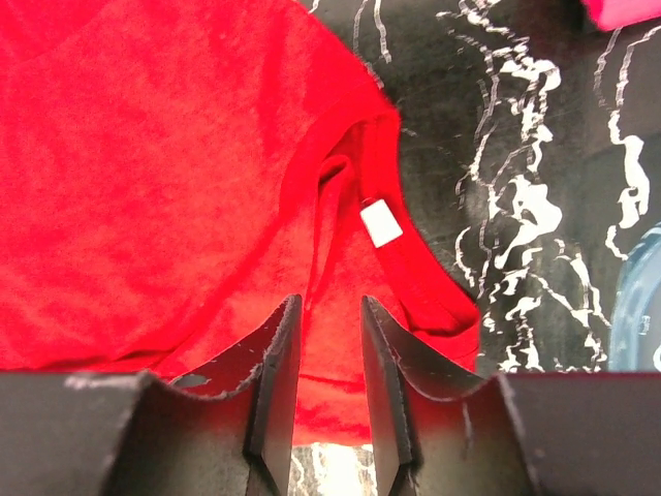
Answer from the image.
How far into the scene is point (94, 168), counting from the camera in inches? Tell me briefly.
About 12.1 inches.

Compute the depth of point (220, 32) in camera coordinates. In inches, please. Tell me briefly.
Depth: 10.1 inches.

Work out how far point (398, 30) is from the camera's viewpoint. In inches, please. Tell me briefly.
Maybe 9.2 inches.

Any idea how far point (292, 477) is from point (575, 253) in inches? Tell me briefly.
11.6 inches

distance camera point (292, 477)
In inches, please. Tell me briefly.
It's 14.1 inches away.

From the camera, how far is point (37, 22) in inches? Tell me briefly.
Point (37, 22) sits about 11.1 inches away.

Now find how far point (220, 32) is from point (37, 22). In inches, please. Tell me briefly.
Somewhere around 5.6 inches.

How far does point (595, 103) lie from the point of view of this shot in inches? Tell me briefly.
It's roughly 8.8 inches from the lens.

